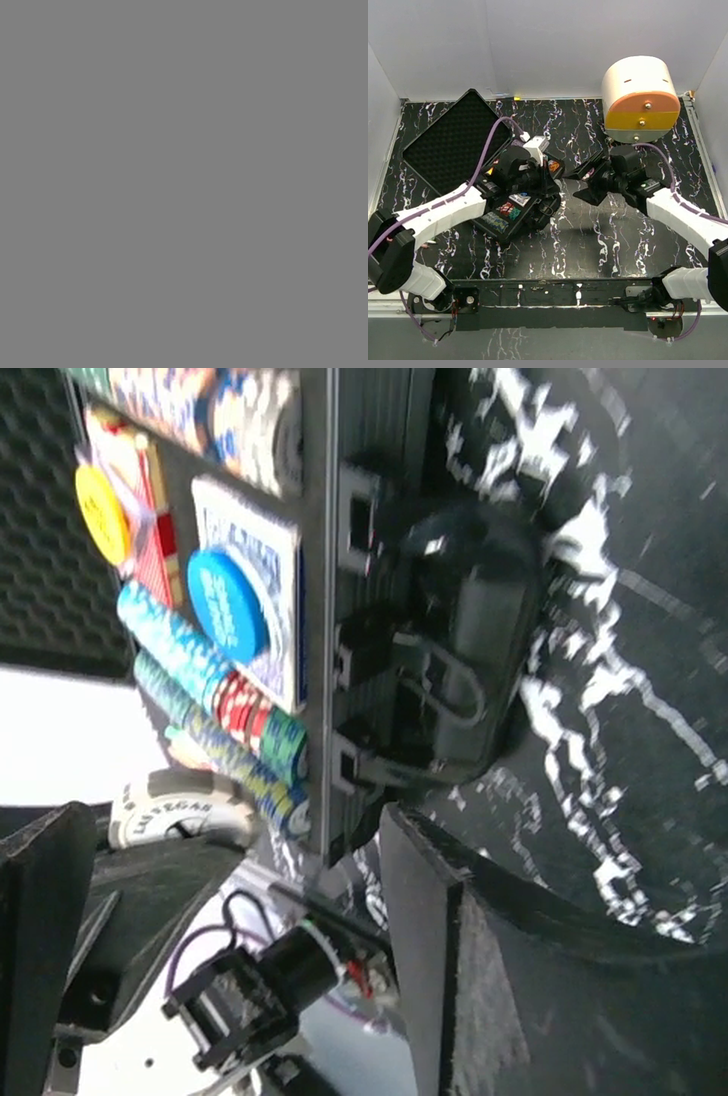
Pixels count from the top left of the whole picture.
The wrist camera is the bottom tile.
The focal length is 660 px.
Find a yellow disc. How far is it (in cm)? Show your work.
Position in the image: (103, 515)
Edge pixels: (86, 465), (122, 564)
Apparent span = sqrt((122 - 86)^2 + (564 - 465)^2) = 105 px
True span: about 5.1 cm
Distance from the camera = focal length * true span / apparent span = 660 * 5.1 / 105 = 32.1 cm
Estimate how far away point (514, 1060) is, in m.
0.073
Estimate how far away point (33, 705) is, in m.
0.746
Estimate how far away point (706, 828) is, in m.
0.217
